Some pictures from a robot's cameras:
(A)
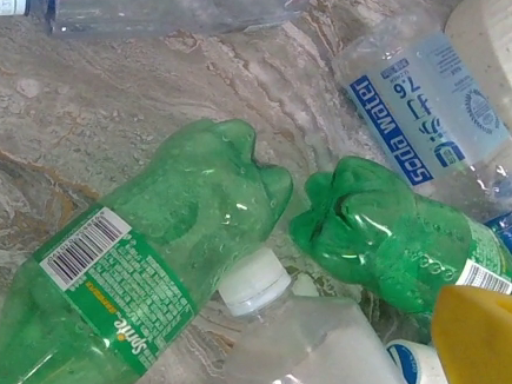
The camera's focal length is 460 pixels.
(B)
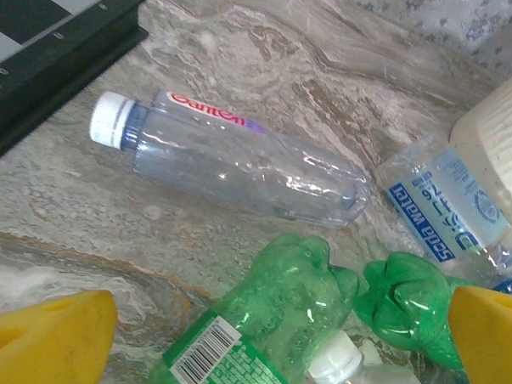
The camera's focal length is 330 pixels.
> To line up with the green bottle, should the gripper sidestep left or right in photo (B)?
Right.
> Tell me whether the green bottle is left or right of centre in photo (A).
Left.
